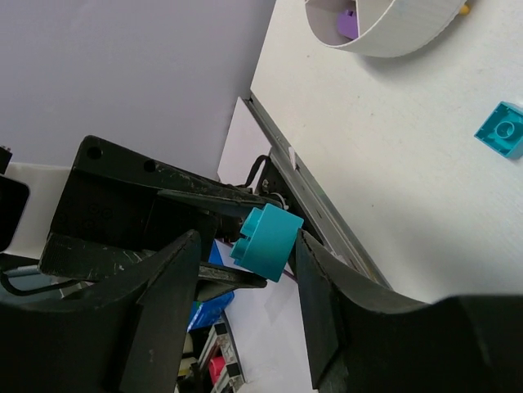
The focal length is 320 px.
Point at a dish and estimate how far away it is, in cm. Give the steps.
Pixel: (384, 42)
Endpoints: (310, 29), (444, 29)
Apparent span = 444 - 310 = 134 px
Physical span: about 12.6 cm
Distance = focal length * physical span / apparent span = 320 * 12.6 / 134 = 30.1 cm
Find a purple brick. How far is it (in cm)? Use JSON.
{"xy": [347, 20], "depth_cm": 33.4}
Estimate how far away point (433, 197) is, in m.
0.323
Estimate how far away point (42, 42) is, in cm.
51.7
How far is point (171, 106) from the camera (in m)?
0.680
